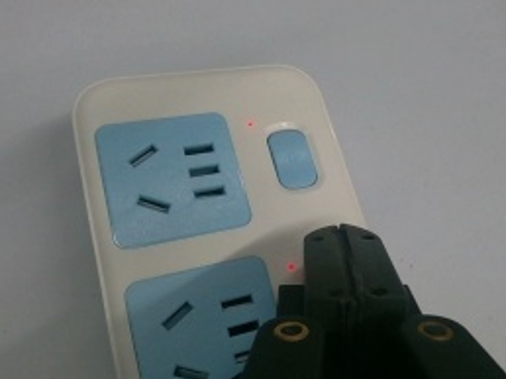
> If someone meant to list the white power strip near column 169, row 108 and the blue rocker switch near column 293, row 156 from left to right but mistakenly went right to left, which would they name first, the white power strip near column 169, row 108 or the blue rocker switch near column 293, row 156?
the blue rocker switch
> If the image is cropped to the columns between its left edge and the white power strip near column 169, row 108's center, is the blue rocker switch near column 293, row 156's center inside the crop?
no
